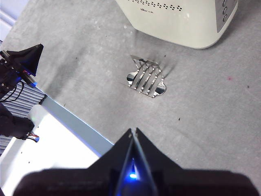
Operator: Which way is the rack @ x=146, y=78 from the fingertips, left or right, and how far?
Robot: right 3.3 cm
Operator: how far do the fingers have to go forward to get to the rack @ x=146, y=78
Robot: 35.2 cm
